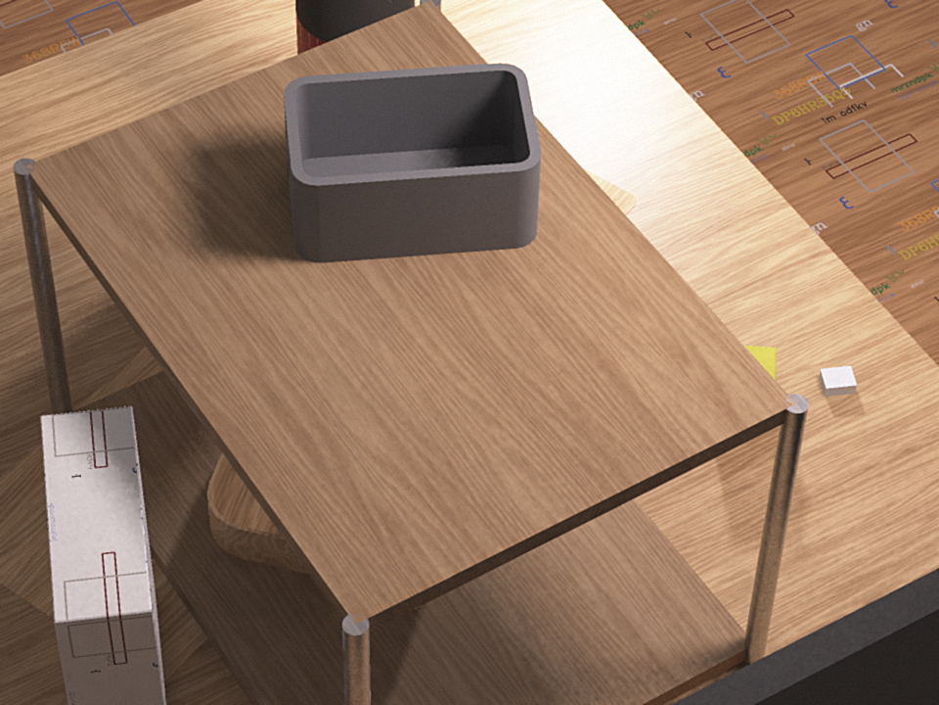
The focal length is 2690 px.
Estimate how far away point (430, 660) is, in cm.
177.1
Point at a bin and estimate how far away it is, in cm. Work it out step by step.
Position in the image: (407, 140)
Opposite edges: (287, 171), (540, 153)
Size in pixels = sqrt((540 - 287)^2 + (171 - 153)^2) = 254 px
True size: about 15.3 cm
Depth = focal length * true size / size in pixels = 2690 * 15.3 / 254 = 162.0 cm
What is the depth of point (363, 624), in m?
1.485
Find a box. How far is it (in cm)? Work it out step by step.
Position in the image: (101, 560)
Opposite edges: (50, 565), (150, 555)
Size in pixels = sqrt((150 - 50)^2 + (565 - 555)^2) = 100 px
True size: about 5.9 cm
Depth = focal length * true size / size in pixels = 2690 * 5.9 / 100 = 158.7 cm
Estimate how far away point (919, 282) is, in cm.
291.9
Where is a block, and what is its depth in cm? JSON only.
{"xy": [837, 381], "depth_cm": 194.0}
